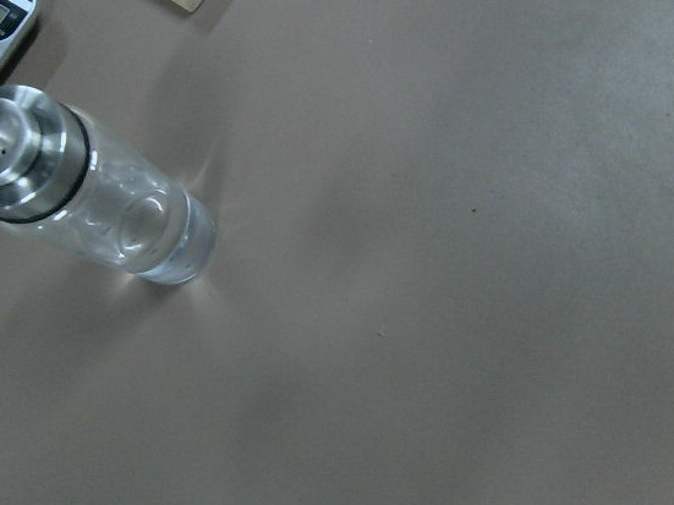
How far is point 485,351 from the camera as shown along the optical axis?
33.9cm

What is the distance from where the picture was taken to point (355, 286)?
13.89 inches

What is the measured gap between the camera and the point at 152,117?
1.268ft

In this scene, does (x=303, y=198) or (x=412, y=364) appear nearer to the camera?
(x=412, y=364)

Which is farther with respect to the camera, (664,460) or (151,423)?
(151,423)

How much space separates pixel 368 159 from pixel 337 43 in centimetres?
8.5

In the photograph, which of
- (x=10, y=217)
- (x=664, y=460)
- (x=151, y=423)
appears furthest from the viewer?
(x=151, y=423)

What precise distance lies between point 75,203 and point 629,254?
30.0 cm

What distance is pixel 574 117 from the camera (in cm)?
35.3

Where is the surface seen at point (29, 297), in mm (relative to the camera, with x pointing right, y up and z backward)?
(-207, -31, -377)

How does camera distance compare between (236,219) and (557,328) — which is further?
(236,219)

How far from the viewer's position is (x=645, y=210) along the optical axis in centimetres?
34.0

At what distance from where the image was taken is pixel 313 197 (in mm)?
365

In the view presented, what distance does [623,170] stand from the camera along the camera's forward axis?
1.132 ft

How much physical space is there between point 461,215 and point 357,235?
0.07 m

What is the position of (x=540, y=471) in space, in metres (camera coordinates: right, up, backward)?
(0.114, -0.123, -0.325)

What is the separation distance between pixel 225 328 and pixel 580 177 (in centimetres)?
23.8

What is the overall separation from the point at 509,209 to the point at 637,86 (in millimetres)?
111

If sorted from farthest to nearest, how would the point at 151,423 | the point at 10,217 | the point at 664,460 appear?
the point at 151,423
the point at 664,460
the point at 10,217

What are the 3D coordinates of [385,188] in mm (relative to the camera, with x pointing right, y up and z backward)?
(31, 41, -360)

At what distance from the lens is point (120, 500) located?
349 mm

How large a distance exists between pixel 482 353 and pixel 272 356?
12.7 cm

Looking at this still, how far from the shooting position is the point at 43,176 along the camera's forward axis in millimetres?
206
